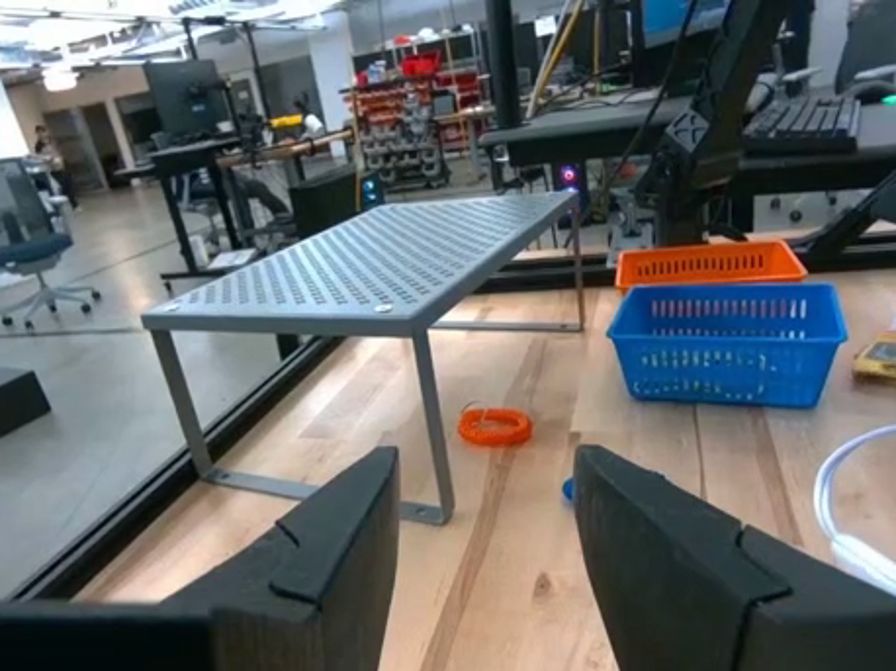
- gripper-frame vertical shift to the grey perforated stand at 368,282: down: 1.5 inches
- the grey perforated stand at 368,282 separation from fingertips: 12.3 inches
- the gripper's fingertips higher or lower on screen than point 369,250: lower
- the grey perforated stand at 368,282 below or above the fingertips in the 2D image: above
